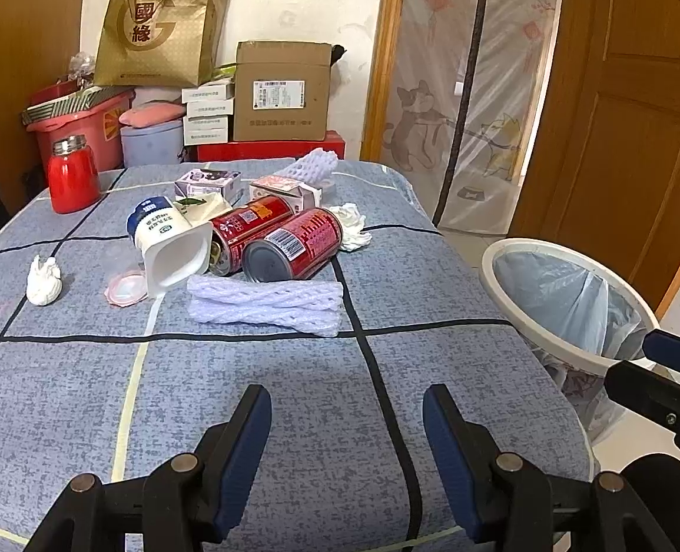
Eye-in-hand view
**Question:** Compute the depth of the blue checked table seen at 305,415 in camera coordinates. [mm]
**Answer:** 197 mm

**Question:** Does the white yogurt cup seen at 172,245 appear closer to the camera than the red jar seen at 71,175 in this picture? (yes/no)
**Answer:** Yes

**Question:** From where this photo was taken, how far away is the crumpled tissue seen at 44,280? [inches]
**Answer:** 9.5 in

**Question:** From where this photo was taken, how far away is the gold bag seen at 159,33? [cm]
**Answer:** 62.6 cm

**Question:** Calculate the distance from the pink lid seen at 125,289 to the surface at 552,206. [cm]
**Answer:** 146.4 cm

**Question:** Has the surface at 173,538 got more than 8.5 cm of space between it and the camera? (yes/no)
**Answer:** No

